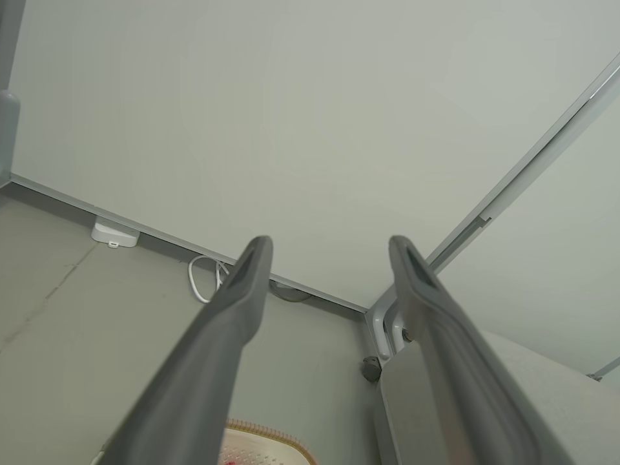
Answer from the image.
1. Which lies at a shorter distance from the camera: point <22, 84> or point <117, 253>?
Point <22, 84>, I think.
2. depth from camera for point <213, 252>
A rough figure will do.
Maybe 31in.
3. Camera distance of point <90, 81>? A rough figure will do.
Depth: 23in.
